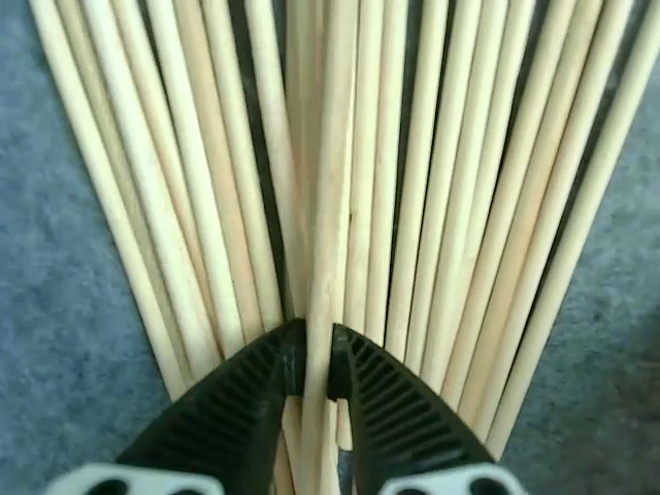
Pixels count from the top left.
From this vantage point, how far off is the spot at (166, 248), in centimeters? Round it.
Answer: I'd estimate 12 cm.
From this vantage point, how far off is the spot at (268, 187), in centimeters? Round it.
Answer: I'd estimate 12 cm.
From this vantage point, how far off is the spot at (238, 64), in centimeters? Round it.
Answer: I'd estimate 11 cm.
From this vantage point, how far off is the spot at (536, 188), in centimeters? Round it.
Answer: I'd estimate 12 cm.
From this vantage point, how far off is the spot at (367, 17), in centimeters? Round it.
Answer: I'd estimate 11 cm.
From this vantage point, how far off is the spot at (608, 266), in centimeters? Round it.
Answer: I'd estimate 13 cm.
